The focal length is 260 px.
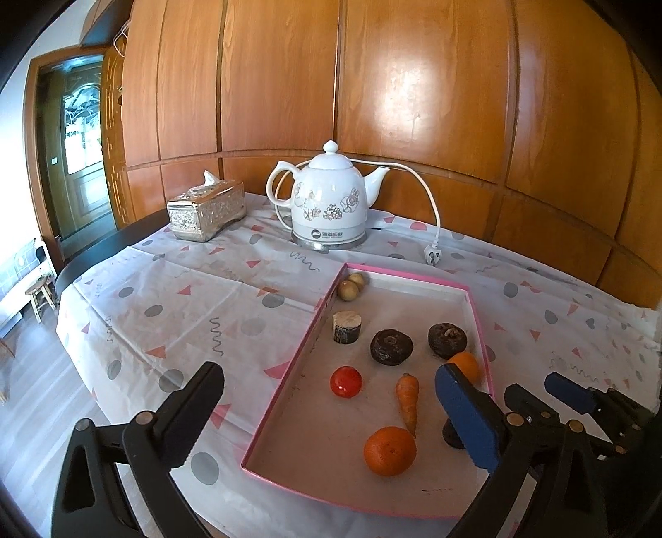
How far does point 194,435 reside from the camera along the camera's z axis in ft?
0.230

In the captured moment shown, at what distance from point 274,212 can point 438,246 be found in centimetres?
39.6

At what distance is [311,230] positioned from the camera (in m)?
0.450

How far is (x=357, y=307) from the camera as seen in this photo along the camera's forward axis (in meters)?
0.325

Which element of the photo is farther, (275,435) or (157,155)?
(157,155)

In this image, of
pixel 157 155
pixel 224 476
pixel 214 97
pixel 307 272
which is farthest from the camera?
pixel 157 155

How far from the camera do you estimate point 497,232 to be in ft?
1.556

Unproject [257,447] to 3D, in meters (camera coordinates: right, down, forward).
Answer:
(-0.053, 0.120, 0.158)

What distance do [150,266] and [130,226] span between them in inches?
14.72

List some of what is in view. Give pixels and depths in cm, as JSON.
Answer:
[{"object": "pink-rimmed tray", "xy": [408, 276], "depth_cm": 34.8}, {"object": "carrot", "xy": [408, 400], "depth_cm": 19.9}, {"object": "small tomato", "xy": [346, 382], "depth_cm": 20.7}, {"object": "silver tissue box", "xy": [206, 210], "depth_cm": 47.3}, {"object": "white electric kettle", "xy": [329, 199], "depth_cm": 41.4}]

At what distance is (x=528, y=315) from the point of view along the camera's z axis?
12.90 inches

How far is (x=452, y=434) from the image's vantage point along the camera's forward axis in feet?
0.554

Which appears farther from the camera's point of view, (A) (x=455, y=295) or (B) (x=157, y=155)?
(B) (x=157, y=155)

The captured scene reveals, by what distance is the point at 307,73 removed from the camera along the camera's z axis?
44.1 cm

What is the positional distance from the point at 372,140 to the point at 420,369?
18.80 inches

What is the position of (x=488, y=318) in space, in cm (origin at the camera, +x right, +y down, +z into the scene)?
(23.1, 4.5, 31.6)

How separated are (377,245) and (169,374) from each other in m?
0.409

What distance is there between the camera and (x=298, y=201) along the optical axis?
1.433 ft
